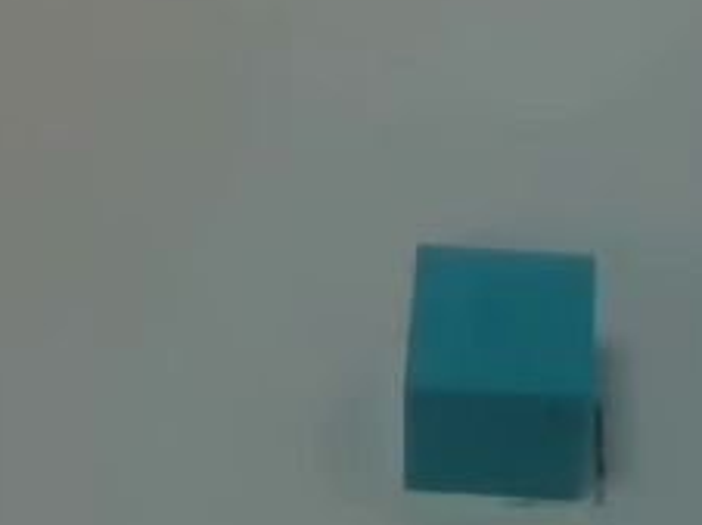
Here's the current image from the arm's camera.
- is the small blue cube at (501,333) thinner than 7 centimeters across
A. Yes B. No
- A
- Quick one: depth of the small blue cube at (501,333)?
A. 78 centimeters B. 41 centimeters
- B
